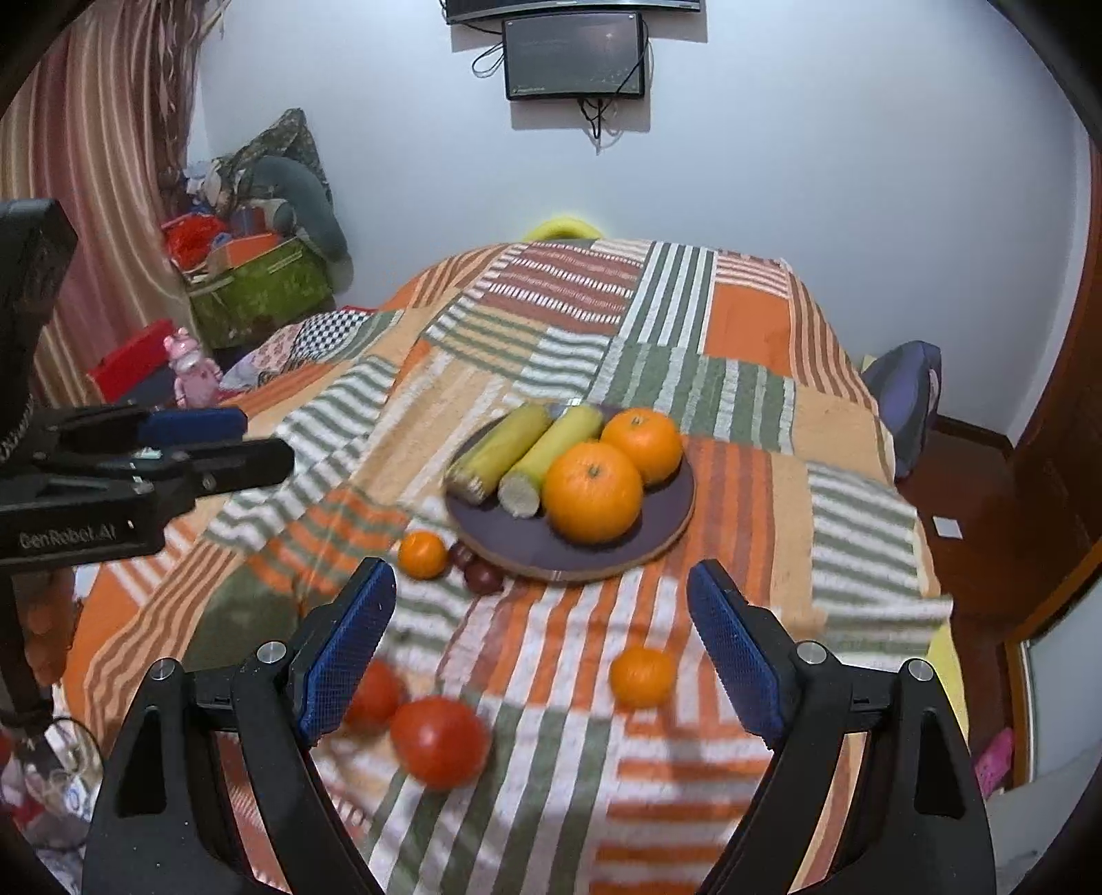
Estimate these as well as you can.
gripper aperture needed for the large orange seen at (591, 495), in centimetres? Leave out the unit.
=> 6.6
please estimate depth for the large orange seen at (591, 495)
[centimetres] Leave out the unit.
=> 26.1
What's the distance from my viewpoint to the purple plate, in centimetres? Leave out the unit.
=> 28.5
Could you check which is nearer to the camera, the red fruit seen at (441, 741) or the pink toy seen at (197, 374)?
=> red fruit
